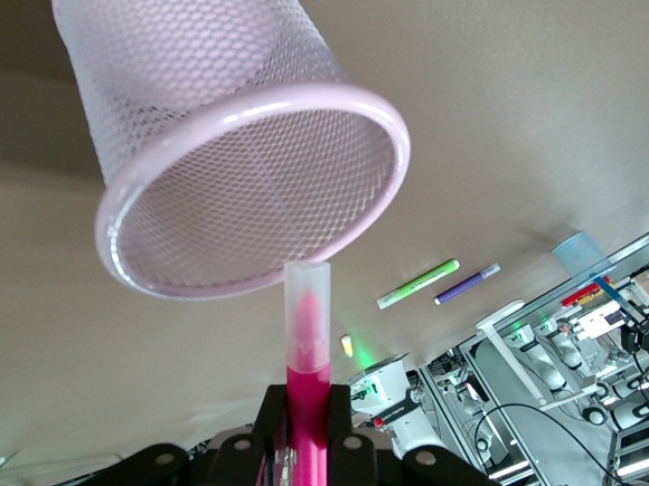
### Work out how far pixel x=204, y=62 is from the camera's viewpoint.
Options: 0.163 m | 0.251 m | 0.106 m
0.106 m

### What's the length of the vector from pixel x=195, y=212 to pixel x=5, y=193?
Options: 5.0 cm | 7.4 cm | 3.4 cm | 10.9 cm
10.9 cm

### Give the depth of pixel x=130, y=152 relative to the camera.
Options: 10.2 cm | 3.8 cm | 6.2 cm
10.2 cm

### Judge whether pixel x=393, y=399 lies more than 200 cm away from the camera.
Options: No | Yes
No

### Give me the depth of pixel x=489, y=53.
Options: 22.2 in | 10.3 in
10.3 in

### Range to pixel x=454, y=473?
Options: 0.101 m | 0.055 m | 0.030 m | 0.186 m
0.101 m

